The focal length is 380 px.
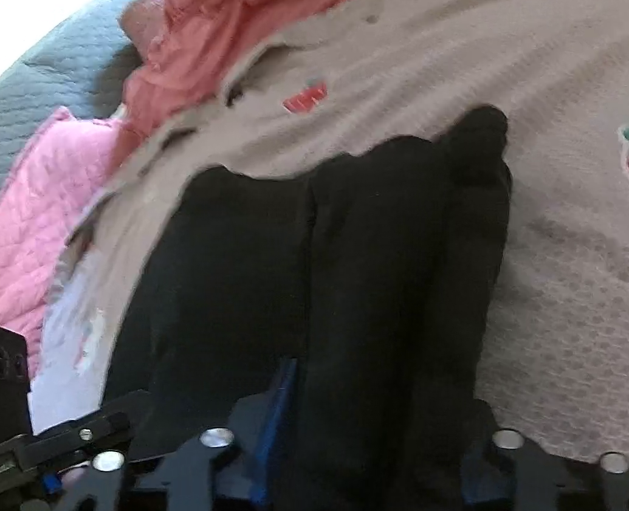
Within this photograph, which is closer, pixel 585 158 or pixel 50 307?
pixel 585 158

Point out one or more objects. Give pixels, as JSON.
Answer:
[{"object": "garment", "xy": [341, 253]}]

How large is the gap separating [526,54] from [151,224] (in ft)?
1.383

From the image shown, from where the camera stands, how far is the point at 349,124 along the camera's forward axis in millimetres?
246

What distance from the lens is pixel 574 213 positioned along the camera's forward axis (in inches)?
4.42

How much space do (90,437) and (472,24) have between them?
13.38 inches

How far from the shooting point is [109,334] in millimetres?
359

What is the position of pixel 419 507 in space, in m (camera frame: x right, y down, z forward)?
(0.028, 0.071, 0.084)

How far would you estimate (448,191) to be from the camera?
0.394 ft

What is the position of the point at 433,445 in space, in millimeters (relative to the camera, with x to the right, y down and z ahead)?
(32, 53, 91)

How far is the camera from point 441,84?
0.205 metres

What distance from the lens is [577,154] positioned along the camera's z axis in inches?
4.81

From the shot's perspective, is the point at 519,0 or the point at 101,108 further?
the point at 101,108

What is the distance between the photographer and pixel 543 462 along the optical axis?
0.060 metres

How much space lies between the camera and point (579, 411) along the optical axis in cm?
7.9

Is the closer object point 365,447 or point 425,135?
point 365,447

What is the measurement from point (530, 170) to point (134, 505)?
17.6 cm

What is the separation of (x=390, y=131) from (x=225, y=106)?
36.0 centimetres
